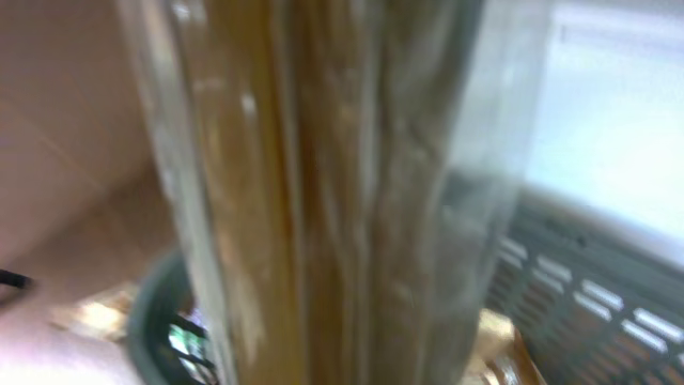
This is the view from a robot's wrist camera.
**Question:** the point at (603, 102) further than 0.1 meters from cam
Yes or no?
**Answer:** Yes.

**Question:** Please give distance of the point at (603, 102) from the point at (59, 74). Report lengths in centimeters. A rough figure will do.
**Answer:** Around 92 centimeters.

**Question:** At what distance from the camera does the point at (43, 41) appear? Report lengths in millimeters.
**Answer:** Around 668 millimeters.

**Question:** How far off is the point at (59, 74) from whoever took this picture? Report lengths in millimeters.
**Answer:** Around 708 millimeters.

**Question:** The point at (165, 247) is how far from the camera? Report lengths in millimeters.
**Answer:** Around 675 millimeters.

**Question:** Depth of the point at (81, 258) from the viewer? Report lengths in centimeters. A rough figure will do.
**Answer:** Around 70 centimeters.

